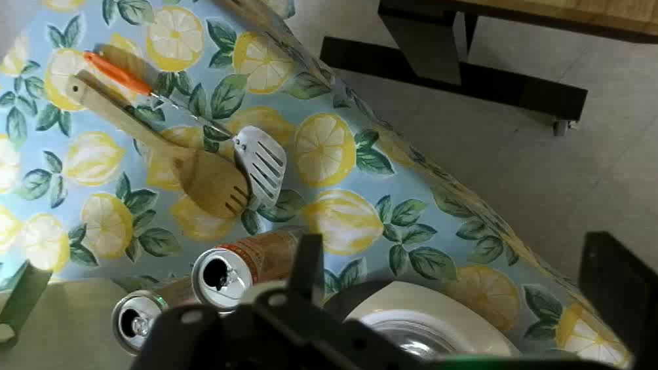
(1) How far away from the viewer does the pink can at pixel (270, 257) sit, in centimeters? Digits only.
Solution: 42.6
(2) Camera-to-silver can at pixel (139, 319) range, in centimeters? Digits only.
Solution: 42.3
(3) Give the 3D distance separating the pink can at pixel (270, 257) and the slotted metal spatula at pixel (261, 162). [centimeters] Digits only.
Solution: 13.7
